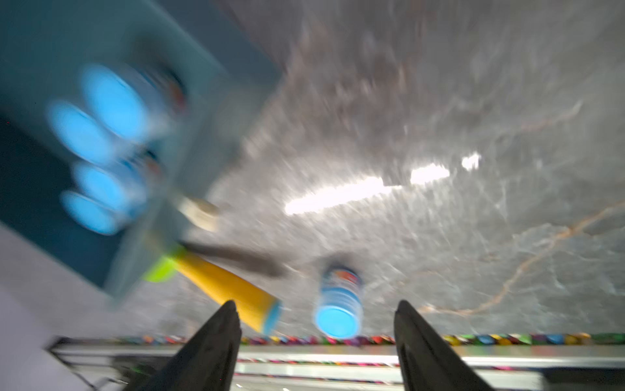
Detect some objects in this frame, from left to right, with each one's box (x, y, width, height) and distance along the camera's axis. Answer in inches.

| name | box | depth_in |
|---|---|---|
| yellow bottle | [144, 249, 137, 86] | 6.3 |
| blue-capped bottle | [314, 266, 49, 73] | 5.9 |

